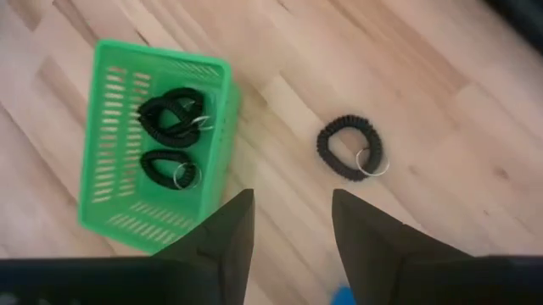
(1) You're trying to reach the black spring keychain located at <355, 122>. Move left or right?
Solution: Right
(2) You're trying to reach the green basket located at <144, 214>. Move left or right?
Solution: Left
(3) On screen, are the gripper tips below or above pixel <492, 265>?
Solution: Above
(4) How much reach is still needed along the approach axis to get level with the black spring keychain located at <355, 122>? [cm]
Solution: 11.1 cm
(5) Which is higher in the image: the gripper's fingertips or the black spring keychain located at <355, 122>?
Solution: The black spring keychain located at <355, 122>
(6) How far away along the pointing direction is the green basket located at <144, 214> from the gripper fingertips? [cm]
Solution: 12.0 cm
